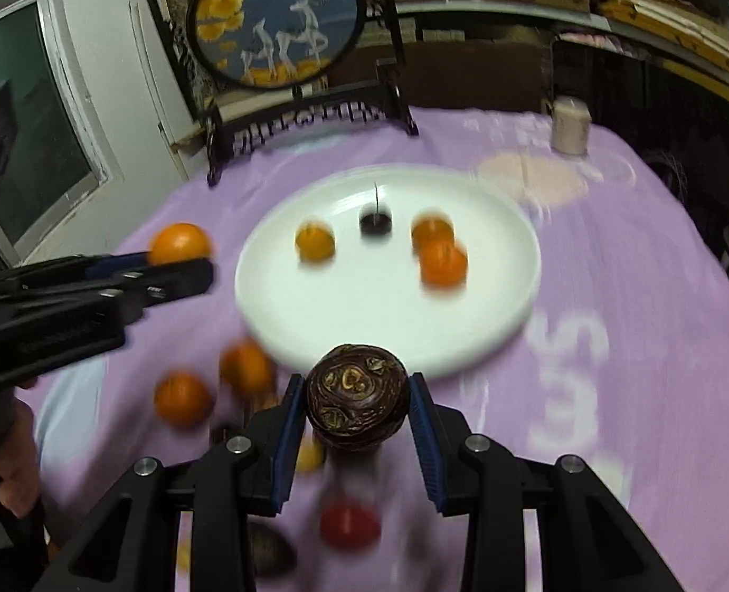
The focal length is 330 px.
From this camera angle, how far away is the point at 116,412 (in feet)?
0.69

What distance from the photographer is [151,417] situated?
0.21m

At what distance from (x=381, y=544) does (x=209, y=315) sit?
0.23 metres

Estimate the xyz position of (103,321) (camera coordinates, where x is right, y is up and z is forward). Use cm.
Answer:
(-8.1, -0.8, 7.7)

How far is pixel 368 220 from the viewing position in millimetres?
296

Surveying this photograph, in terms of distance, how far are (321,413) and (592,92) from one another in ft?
11.02

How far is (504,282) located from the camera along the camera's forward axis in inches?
9.31

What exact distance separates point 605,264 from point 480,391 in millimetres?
182

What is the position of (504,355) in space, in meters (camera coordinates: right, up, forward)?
(0.097, -0.041, 0.207)

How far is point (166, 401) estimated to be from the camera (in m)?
0.19

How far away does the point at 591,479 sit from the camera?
55mm

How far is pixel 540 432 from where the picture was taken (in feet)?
0.54

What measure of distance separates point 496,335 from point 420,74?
1.17 m

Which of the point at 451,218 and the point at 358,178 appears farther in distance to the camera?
the point at 358,178

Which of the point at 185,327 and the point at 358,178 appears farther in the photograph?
the point at 358,178

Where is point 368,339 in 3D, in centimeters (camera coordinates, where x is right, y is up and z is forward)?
(0.3, -3.1, 23.1)

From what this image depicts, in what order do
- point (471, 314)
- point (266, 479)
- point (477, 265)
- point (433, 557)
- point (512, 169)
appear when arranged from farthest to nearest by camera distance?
1. point (512, 169)
2. point (477, 265)
3. point (471, 314)
4. point (433, 557)
5. point (266, 479)

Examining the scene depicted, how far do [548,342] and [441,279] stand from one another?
0.09m

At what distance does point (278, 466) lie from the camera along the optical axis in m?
0.07

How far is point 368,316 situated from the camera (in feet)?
0.81

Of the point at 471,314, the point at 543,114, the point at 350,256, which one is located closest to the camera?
the point at 471,314

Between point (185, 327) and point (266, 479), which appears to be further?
point (185, 327)

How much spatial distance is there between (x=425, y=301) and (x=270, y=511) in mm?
203
